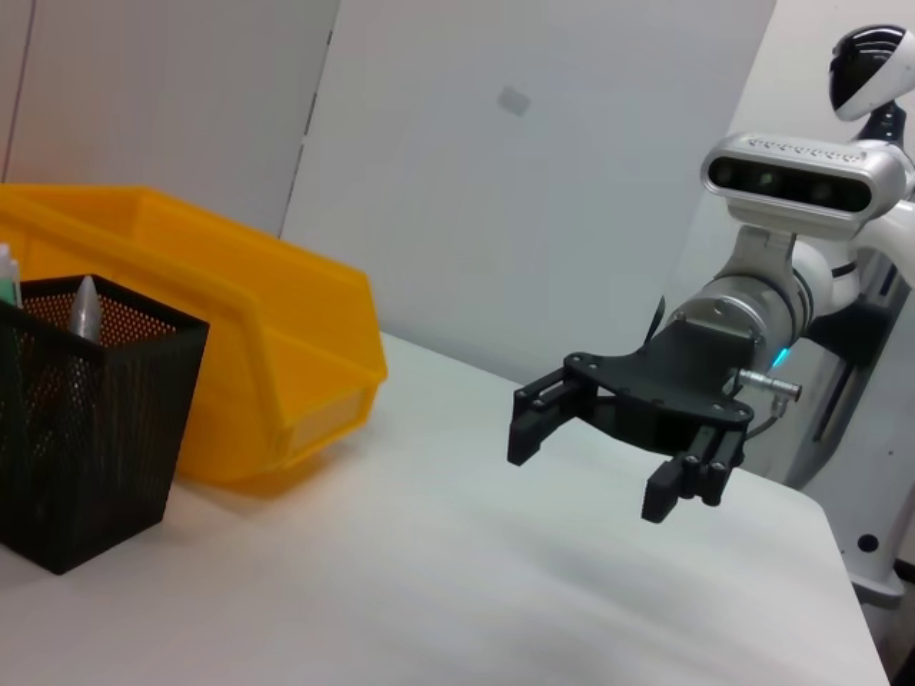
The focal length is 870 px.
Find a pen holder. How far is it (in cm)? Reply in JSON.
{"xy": [93, 413], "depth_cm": 36.2}
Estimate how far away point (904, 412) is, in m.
2.028
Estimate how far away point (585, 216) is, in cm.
88.7
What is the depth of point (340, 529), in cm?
49.7
